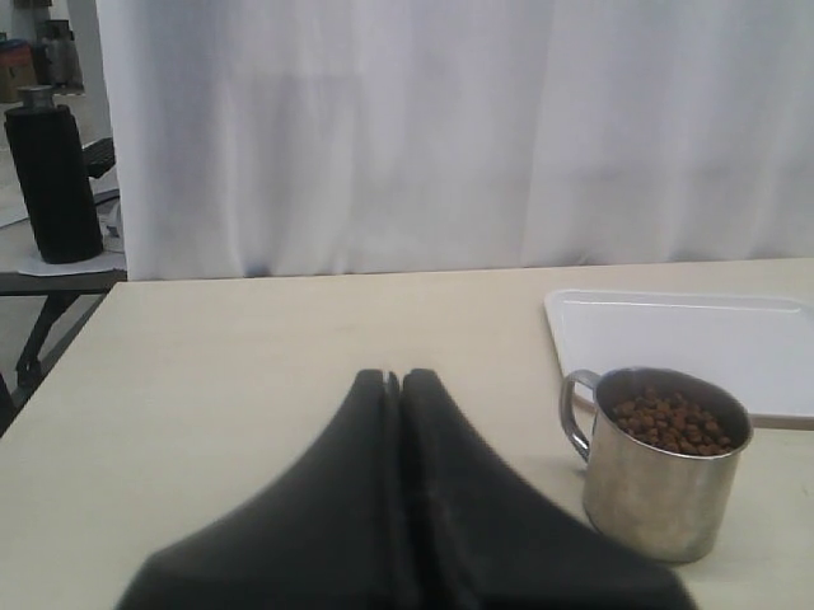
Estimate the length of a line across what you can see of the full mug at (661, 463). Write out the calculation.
Real size ≈ 10.0 cm
Edge pixels: (565, 430), (731, 488)
Size in pixels = √((731 − 565)² + (488 − 430)²) = 176 px
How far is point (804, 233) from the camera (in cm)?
74.8
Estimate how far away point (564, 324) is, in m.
0.593
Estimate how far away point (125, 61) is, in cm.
58.6
